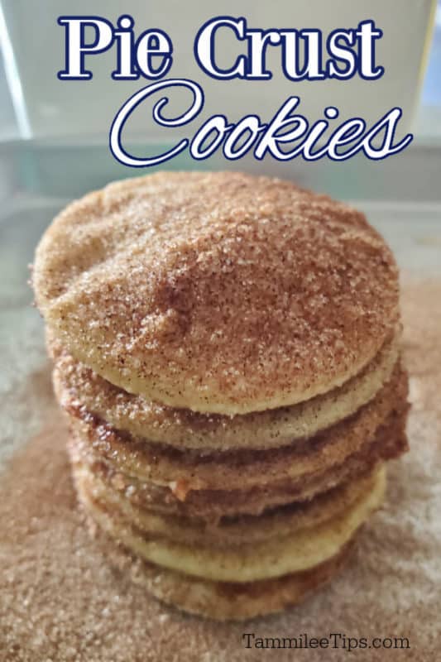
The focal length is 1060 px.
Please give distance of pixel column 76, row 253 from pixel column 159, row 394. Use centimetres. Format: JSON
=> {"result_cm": 3.8}
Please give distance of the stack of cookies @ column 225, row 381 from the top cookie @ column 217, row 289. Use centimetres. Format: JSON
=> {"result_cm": 1.8}
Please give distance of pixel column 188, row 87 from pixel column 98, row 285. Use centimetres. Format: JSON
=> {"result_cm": 4.6}
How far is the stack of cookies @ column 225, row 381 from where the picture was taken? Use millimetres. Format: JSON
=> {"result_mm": 176}
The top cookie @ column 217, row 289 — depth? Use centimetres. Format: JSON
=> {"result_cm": 18.5}
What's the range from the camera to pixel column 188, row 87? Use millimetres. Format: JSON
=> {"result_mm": 207}
